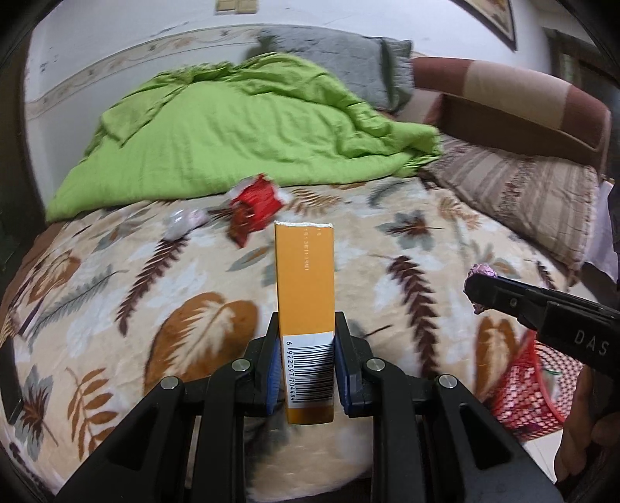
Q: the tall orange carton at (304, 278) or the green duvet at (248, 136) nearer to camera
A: the tall orange carton
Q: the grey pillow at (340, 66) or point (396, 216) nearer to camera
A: point (396, 216)
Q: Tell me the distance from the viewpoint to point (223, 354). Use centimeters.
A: approximately 21.4 cm
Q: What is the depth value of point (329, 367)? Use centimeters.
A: approximately 10.0 cm
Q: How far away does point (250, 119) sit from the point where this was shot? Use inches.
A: approximately 23.1 in
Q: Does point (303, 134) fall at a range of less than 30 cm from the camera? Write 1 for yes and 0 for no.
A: 0
